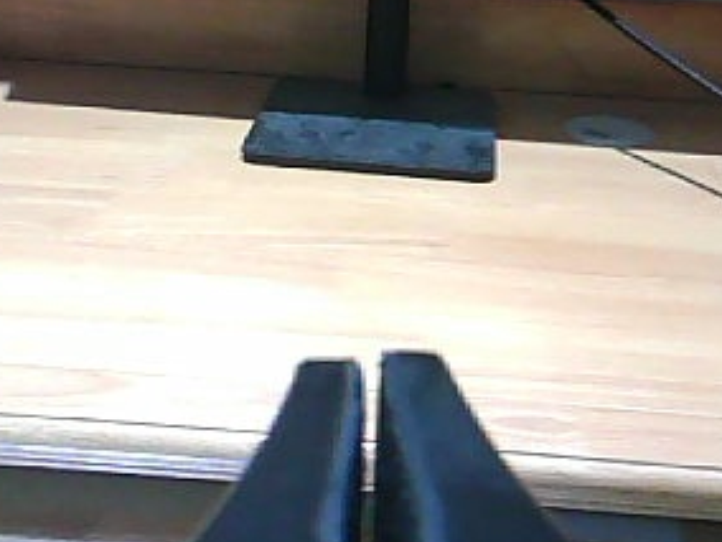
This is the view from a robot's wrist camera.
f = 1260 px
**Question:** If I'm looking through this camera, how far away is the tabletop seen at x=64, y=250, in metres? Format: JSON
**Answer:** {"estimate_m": 0.709}

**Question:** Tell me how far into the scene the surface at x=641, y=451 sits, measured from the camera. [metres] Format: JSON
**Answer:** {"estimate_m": 0.560}

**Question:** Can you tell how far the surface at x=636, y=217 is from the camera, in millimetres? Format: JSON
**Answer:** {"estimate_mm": 800}

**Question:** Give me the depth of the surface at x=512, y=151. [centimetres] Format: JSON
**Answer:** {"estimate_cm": 89.3}

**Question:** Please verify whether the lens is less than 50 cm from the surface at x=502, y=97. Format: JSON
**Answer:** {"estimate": false}

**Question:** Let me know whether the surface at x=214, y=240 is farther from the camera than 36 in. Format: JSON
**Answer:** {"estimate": false}

